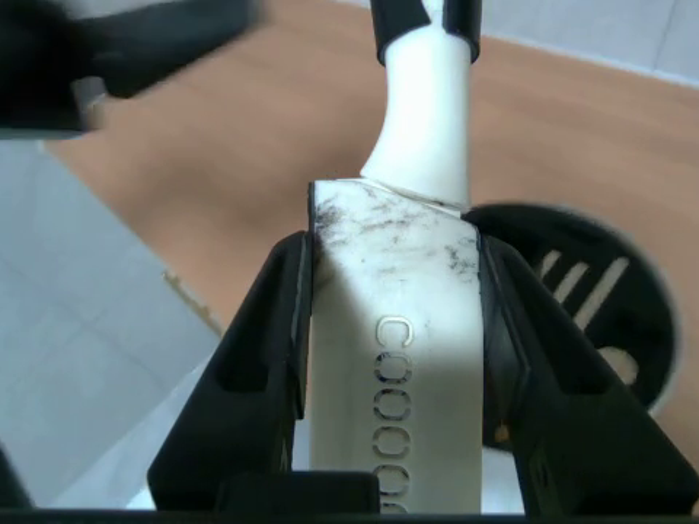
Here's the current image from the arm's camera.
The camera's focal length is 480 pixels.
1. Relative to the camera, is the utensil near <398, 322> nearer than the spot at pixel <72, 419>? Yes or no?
Yes
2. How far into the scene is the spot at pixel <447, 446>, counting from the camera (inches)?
4.8 in.
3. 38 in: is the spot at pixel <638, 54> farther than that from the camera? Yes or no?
No
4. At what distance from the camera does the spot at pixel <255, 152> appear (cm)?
Around 74.1 cm.
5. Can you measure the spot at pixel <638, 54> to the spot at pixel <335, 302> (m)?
I get 0.710 m.
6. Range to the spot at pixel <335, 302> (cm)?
12.6 cm.
